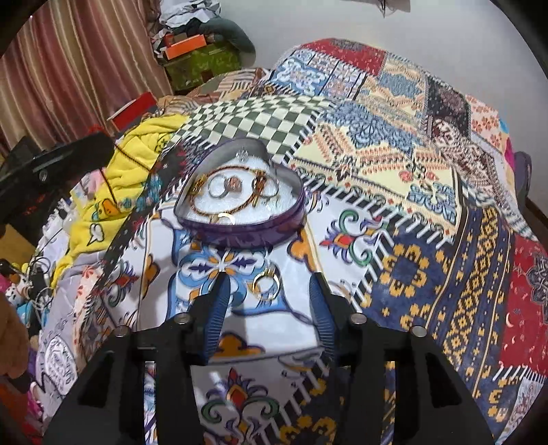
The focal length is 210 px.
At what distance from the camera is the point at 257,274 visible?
5.93 inches

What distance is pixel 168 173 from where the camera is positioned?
23.5cm

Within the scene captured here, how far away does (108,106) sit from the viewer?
1098 millimetres

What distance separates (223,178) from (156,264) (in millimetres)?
94

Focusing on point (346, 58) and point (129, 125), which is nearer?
point (346, 58)

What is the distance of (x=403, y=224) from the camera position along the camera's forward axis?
14.0cm

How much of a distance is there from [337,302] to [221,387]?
0.092m

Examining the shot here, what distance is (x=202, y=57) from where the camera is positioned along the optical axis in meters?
1.046

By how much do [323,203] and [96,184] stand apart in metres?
0.649

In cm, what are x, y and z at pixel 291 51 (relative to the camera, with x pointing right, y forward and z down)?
(7.1, 46.0, -51.0)

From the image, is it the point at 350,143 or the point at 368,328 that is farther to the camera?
the point at 350,143

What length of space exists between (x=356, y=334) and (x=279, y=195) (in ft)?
0.377

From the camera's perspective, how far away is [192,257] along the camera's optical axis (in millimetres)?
162

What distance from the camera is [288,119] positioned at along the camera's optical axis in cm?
21.5

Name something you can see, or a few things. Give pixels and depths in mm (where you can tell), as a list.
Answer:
- gold ring [265,284]
- purple heart-shaped tin [239,233]: 140 mm
- patchwork bedspread [411,205]: 139 mm
- brown beaded bracelet [219,205]

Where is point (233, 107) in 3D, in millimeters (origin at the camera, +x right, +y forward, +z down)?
(-53, 292, -186)

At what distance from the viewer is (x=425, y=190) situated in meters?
0.147

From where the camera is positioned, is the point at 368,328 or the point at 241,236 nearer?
the point at 368,328
